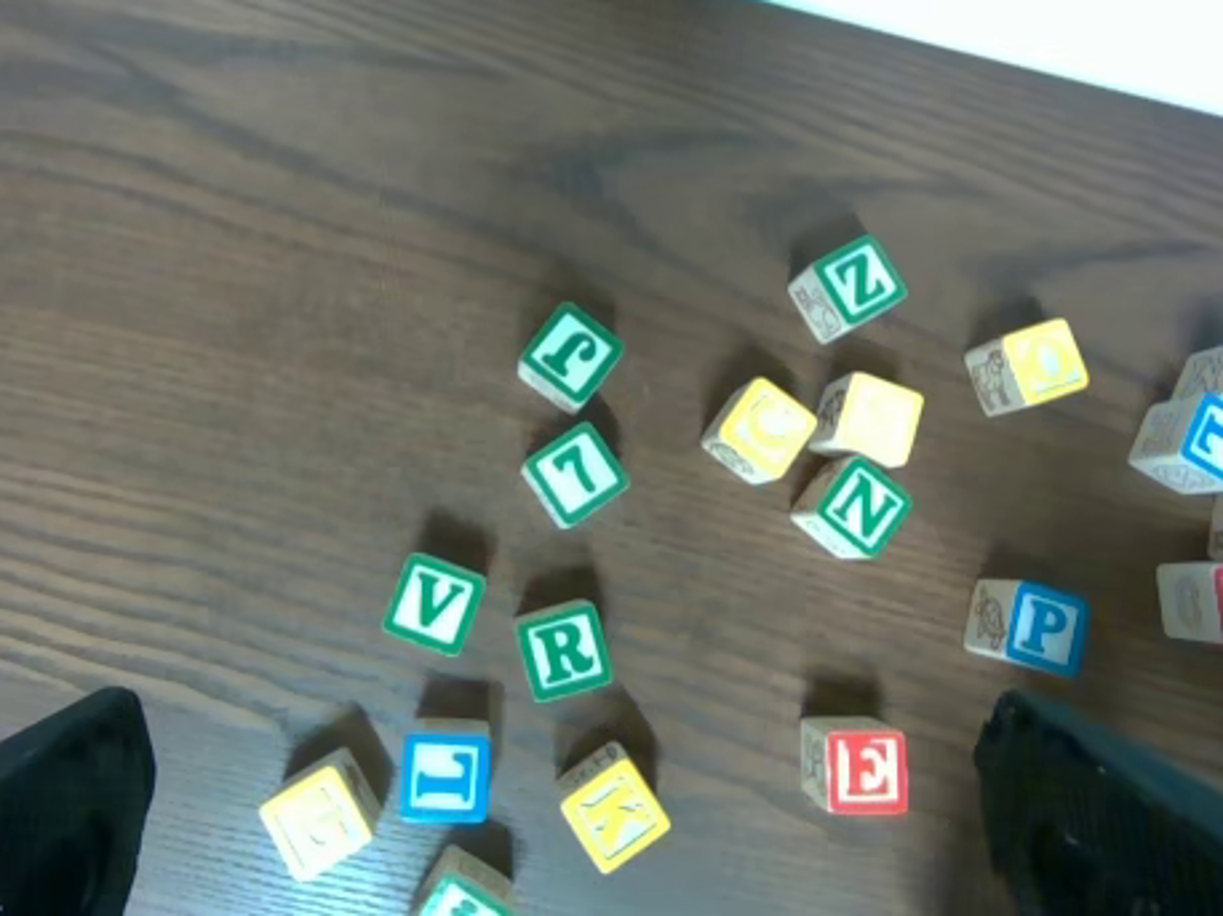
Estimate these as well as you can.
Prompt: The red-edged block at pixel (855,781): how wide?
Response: 0.038 m

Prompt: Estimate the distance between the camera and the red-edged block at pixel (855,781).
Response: 0.320 m

